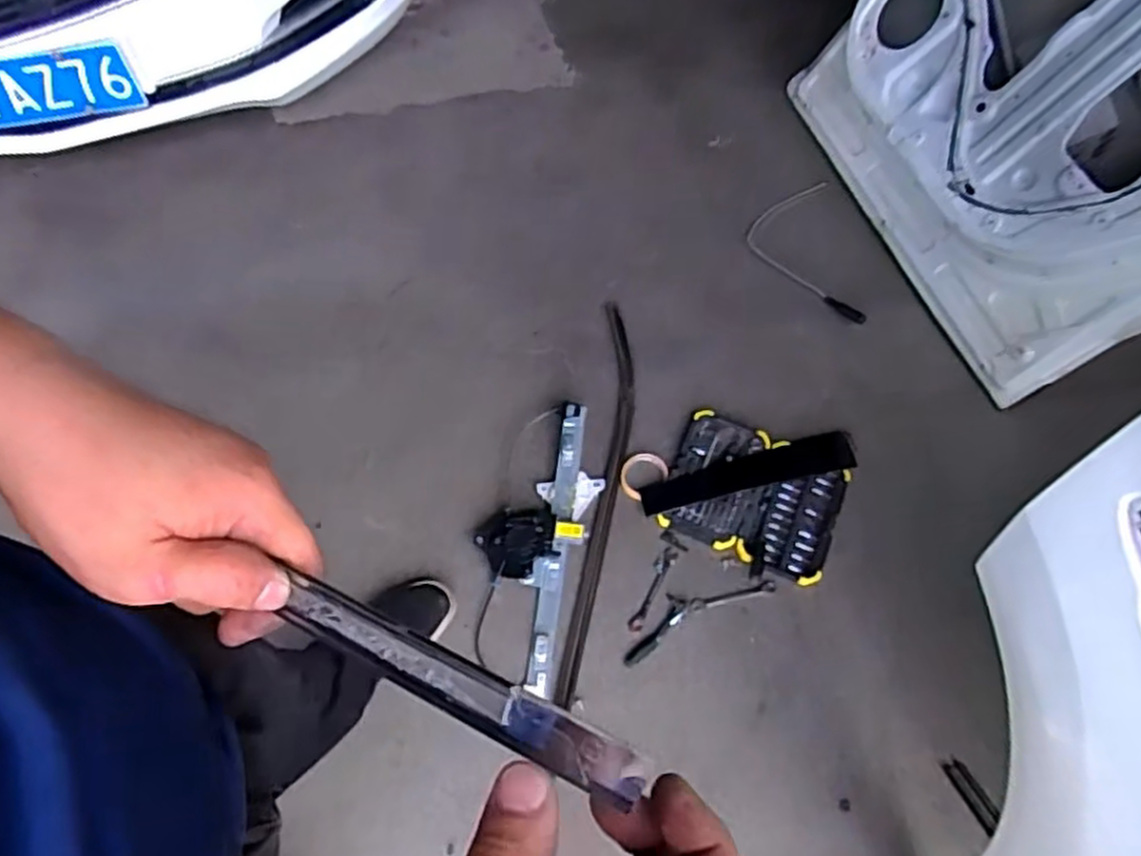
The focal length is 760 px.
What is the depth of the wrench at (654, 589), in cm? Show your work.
Edge pixels: (673, 546), (630, 632)
Real span across the view ≈ 17.1 cm
Apparent span = √((673 − 630)² + (632 − 546)²) = 96 px
Depth = focal length × real span ÷ apparent span = 760 × 17.1 ÷ 96 = 135.4 cm
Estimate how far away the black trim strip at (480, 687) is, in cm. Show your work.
Edge pixels: (289, 592), (645, 789)
Real span across the view ≈ 15.0 cm
Apparent span = √((645 − 289)² + (789 − 592)²) = 407 px
Depth = focal length × real span ÷ apparent span = 760 × 15.0 ÷ 407 = 28.0 cm
